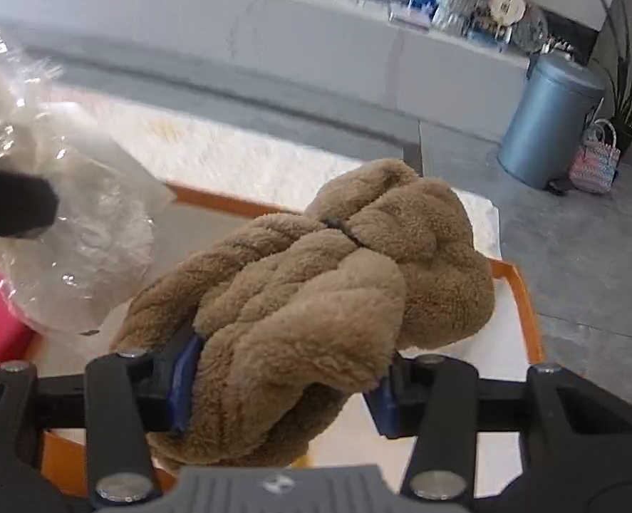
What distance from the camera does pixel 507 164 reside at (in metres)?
1.647

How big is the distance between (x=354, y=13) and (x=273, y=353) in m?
1.652

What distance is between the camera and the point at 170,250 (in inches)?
14.64

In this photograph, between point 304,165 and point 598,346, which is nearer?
point 304,165

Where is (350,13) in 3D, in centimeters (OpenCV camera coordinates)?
(11.7, -75.6, 155.7)

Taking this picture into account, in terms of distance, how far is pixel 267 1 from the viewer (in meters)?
1.563

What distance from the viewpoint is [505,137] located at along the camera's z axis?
5.494 feet

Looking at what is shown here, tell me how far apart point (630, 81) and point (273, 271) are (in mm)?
2127

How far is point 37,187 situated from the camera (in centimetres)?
14.3

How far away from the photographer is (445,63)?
1.613 m

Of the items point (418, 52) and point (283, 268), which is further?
point (418, 52)

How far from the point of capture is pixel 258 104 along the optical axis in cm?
159.8

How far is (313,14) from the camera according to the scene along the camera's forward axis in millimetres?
1573

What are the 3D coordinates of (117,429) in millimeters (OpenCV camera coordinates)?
(-28, 26, 71)

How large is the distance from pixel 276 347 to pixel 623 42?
2102 millimetres

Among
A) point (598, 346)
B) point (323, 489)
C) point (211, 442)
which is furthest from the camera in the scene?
point (598, 346)

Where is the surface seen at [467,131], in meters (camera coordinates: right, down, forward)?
(0.522, -0.420, 1.754)

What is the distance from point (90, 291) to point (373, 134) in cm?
152.1

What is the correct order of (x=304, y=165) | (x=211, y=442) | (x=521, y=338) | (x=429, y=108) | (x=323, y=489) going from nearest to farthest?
(x=323, y=489) → (x=211, y=442) → (x=521, y=338) → (x=304, y=165) → (x=429, y=108)

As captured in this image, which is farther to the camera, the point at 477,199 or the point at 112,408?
the point at 477,199

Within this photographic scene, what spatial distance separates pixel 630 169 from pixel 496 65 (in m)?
0.848

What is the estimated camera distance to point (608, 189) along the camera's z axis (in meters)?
1.653

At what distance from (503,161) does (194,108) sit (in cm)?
99.2
